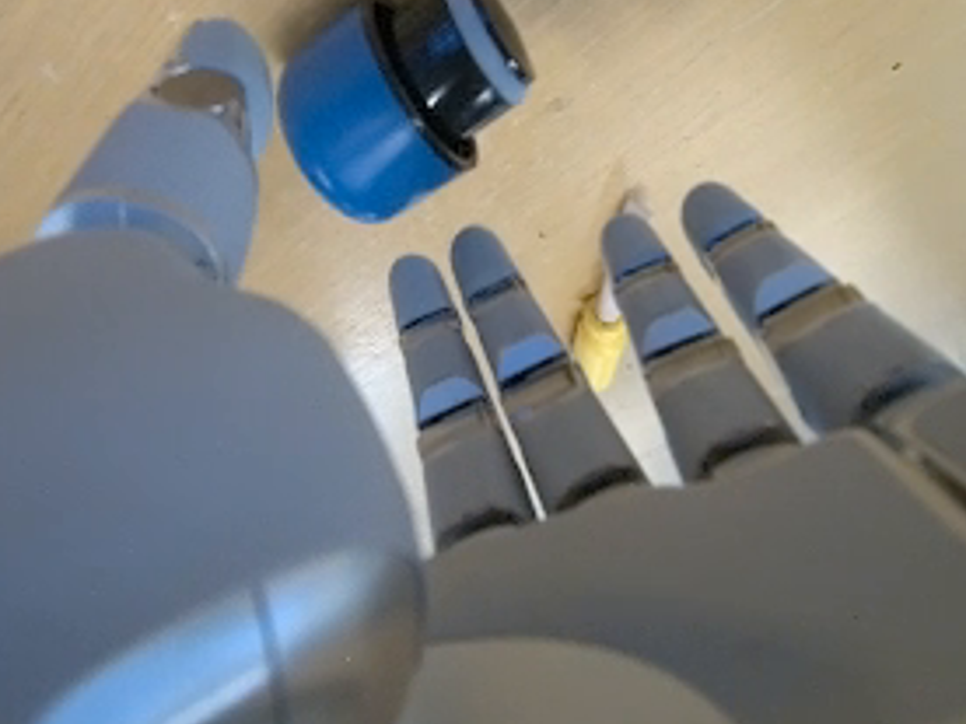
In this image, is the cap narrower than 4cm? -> no
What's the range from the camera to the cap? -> It's roughly 16.8cm from the lens.
